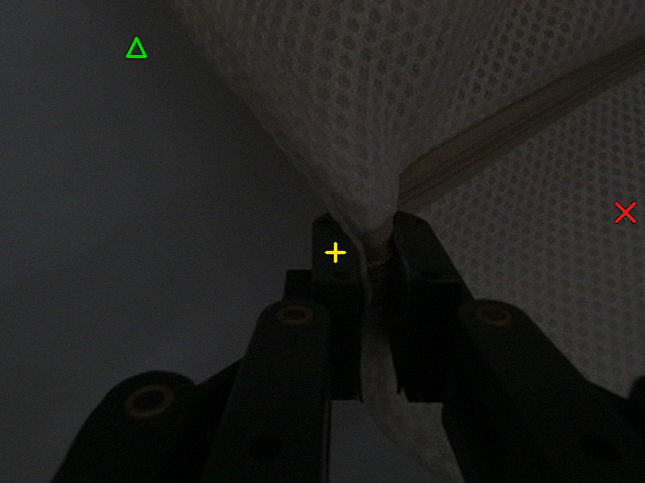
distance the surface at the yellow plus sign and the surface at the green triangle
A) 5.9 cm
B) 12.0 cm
B
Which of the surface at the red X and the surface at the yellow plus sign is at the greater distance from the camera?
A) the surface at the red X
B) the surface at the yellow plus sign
A
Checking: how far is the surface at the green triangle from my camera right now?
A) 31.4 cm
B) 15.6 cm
B
